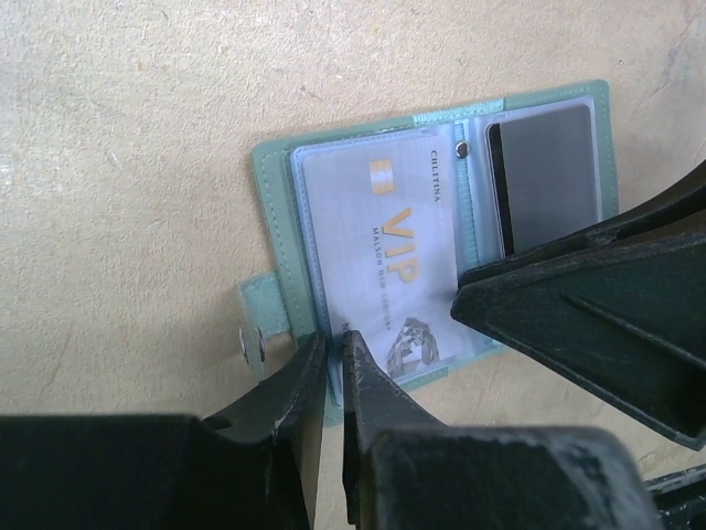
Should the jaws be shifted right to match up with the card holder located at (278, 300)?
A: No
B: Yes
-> A
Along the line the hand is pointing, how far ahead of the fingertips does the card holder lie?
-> 0.9 centimeters.
